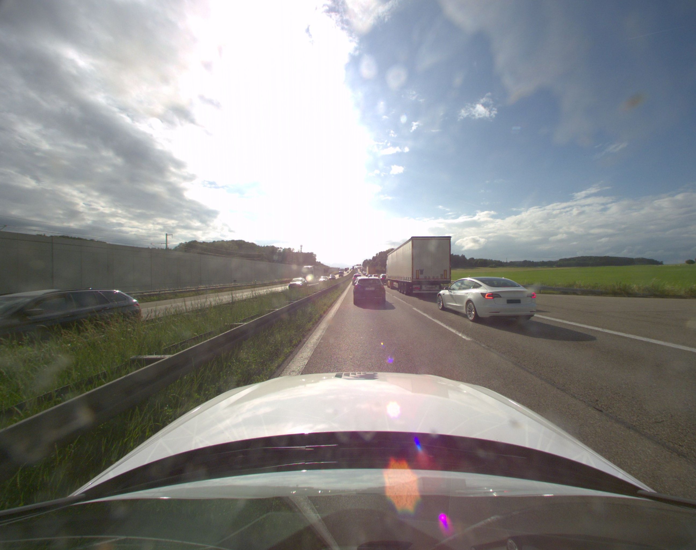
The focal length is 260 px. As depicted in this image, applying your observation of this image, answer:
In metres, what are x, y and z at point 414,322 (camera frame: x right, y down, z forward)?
(1.97, 1.55, 8.28)

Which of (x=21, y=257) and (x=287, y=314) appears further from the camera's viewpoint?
(x=21, y=257)

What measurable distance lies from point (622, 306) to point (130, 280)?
40040mm

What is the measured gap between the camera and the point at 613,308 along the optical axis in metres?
11.0

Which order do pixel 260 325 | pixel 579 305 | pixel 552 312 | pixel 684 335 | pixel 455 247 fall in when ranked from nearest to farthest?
pixel 260 325 → pixel 684 335 → pixel 552 312 → pixel 579 305 → pixel 455 247

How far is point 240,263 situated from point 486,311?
55.6m

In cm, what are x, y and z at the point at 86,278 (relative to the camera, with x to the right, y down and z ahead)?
(-2450, 45, 2397)

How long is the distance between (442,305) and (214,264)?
44442 millimetres

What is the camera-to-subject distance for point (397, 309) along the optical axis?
37.8ft

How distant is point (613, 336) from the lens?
615cm

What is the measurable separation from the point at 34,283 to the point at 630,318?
35.4m

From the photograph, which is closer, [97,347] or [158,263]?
[97,347]

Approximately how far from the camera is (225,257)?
4928 centimetres

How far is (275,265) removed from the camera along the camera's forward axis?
79.4 metres

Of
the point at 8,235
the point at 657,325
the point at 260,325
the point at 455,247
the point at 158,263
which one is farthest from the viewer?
the point at 158,263

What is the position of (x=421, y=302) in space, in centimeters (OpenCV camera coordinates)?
(375, 157, 1430)

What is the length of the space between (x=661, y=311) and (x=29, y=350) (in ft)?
55.1

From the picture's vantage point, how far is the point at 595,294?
18.0 metres

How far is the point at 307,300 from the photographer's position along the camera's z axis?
1065 centimetres

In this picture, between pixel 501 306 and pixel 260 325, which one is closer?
pixel 260 325

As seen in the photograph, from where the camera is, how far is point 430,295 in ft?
63.1

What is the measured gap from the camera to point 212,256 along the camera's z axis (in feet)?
147

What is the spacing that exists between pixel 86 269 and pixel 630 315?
37244mm
